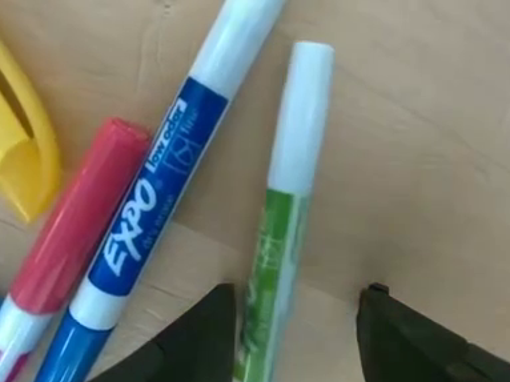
Q1. Using screen coordinates where y increases downward, is the dy needed to move a cursor from the pink marker at pixel column 45, row 281 to the blue marker at pixel column 188, row 132 negative or positive?
A1. Negative.

Q2. From the camera's view, to catch the green-and-white marker at pixel column 301, row 128 before it topples sideways into the pink marker at pixel column 45, row 281, put the support on its left or right side?
A2. Left.

Q3. In the image, which direction should the pink marker at pixel column 45, row 281 be nudged to increase its distance from the blue marker at pixel column 188, row 132, left or right?
A3. Left.

Q4. Is it wrong to say that the green-and-white marker at pixel column 301, row 128 sits right of the blue marker at pixel column 188, row 132 from the camera's point of view?
A4. No.

